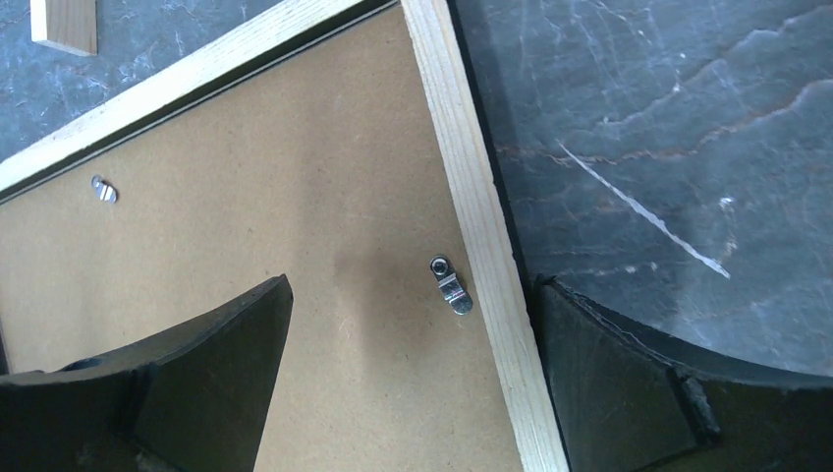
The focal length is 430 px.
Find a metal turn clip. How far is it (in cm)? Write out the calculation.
Position in the image: (450, 285)
Opposite edges: (434, 257), (466, 313)
Span in pixels = √((466 - 434)² + (313 - 257)²) = 64 px
True span ≈ 2.4 cm
Depth = focal length · true span / span in pixels = 430 · 2.4 / 64 = 16.1 cm
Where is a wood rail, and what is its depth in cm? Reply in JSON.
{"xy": [471, 216], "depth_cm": 14.7}
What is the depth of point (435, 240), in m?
0.16
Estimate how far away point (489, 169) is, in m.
0.14
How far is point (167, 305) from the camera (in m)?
0.22
